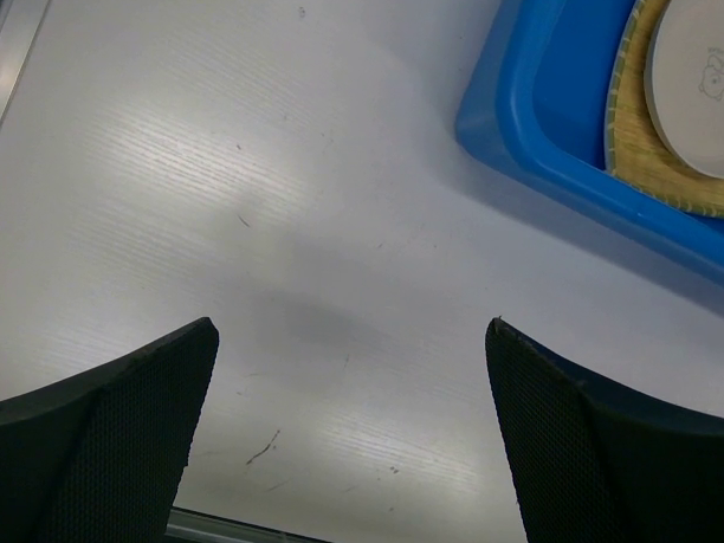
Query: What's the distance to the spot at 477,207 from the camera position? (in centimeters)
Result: 41.7 centimeters.
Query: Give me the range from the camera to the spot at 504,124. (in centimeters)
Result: 26.2 centimeters.
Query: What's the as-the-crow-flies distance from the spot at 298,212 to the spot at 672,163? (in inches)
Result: 14.5 inches.
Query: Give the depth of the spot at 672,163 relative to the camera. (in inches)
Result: 17.7 inches.
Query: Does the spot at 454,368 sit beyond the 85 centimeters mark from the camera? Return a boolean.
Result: False
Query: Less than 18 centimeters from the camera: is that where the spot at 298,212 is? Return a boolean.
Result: False
